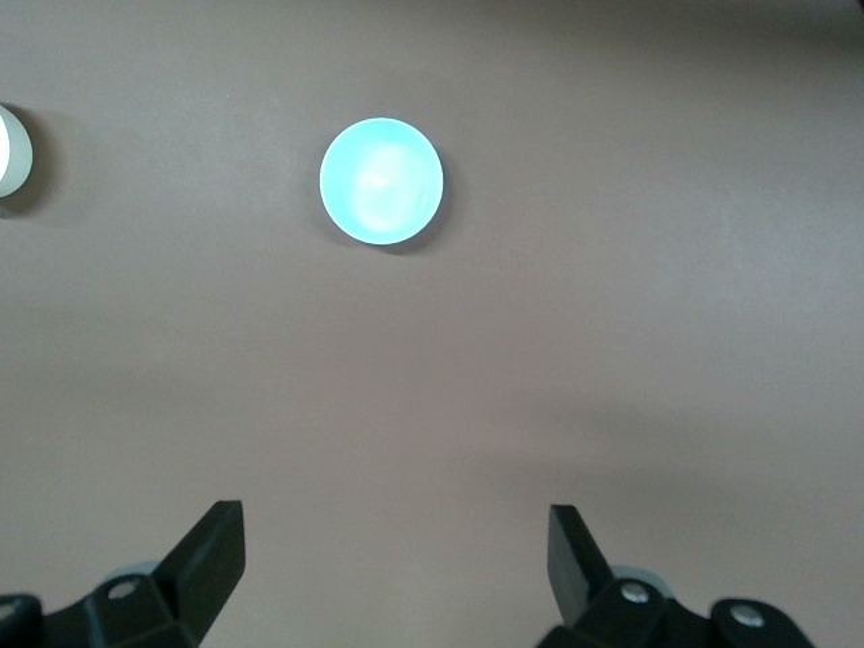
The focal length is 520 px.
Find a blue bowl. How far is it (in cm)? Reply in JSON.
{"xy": [382, 174], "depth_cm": 53.1}
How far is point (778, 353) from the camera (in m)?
0.55
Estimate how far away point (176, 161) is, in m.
0.55
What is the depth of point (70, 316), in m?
0.57
